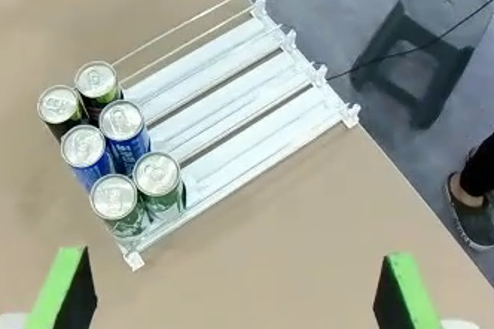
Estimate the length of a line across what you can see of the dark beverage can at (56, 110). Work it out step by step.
Actual span ≈ 5.3 cm
Edges: (43, 121), (78, 95)
Span in the image = sqrt((78 - 43)^2 + (121 - 95)^2) = 44 px
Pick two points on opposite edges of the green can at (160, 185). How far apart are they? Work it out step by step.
Actual span ≈ 4.7 cm
Edges: (141, 194), (181, 176)
Span in the image = sqrt((181 - 141)^2 + (194 - 176)^2) = 44 px
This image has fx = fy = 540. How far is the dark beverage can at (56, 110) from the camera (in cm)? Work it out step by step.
Distance = focal length * actual span / span in the image = 540 * 5.3 / 44 = 65.0 cm
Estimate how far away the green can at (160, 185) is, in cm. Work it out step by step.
Distance = focal length * actual span / span in the image = 540 * 4.7 / 44 = 57.7 cm
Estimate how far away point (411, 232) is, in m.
0.698
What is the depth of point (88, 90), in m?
0.640
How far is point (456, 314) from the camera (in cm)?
64.7
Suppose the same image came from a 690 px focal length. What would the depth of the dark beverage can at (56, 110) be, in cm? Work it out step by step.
Distance = focal length * actual span / span in the image = 690 * 5.3 / 44 = 83.1 cm
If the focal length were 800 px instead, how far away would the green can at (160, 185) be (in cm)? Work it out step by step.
Distance = focal length * actual span / span in the image = 800 * 4.7 / 44 = 85.5 cm
